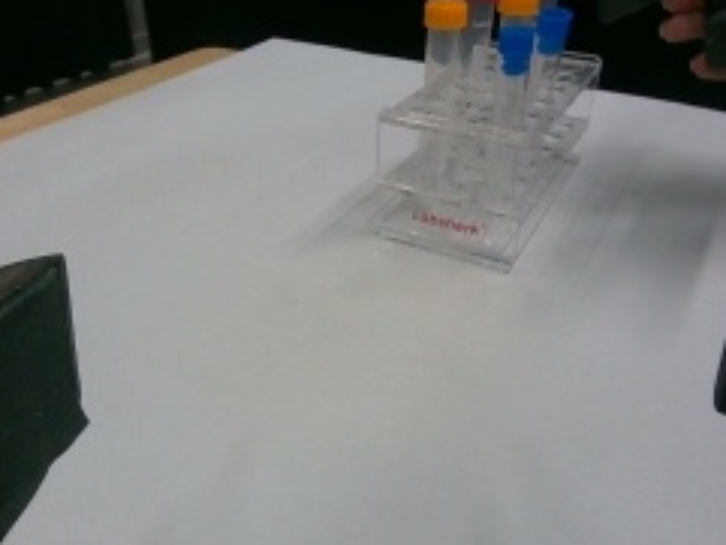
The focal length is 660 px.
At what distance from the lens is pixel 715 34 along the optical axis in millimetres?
273

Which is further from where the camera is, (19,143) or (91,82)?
(91,82)

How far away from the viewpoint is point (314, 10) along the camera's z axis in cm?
125.2

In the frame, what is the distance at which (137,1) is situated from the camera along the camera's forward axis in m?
2.55

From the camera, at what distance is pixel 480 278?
0.34 metres

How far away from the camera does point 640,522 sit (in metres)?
0.22

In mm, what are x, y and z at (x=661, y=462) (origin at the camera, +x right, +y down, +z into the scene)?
(107, 68, 241)

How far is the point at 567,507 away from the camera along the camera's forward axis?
224mm

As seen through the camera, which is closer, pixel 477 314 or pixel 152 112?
pixel 477 314

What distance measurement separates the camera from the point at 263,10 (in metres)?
1.33

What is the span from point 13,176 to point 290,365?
0.893ft

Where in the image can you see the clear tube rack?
(480, 164)

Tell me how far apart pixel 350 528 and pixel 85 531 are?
0.09 metres

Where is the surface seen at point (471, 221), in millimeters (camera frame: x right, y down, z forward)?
(56, -27, 343)

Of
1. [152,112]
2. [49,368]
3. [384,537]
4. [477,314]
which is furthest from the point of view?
[152,112]

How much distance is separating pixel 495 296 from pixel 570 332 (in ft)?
0.13

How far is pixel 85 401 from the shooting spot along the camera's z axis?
0.26 m

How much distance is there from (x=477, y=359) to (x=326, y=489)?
3.65 inches
